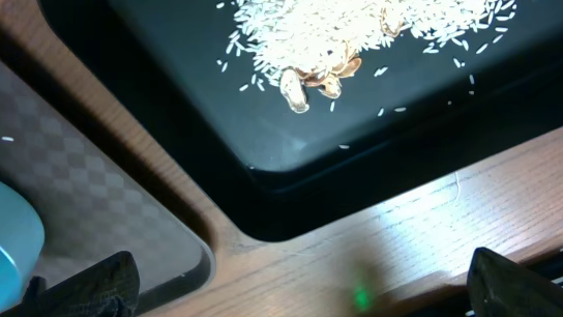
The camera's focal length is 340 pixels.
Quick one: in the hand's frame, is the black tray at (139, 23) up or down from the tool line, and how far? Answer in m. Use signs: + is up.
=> 0.062
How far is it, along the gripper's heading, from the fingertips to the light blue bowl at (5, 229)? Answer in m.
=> 0.112
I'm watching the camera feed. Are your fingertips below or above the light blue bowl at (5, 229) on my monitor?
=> below
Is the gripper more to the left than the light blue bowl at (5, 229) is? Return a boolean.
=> false
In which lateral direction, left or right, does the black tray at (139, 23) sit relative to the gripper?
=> left
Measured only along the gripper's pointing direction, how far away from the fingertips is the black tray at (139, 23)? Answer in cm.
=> 12.3
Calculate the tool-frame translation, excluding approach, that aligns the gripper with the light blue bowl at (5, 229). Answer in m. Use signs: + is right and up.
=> [-0.198, -0.067]
